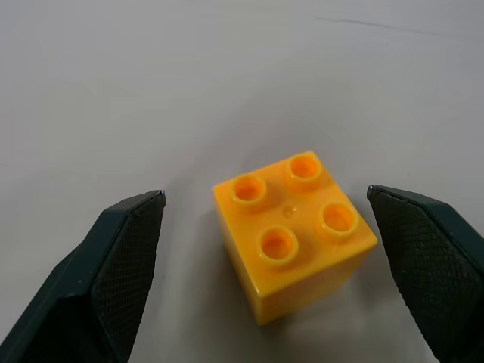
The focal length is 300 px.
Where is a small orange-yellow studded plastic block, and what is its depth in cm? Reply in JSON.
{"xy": [298, 238], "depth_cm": 8.0}
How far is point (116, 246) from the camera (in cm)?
6.4
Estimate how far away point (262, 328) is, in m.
0.091
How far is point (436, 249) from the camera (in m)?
0.066
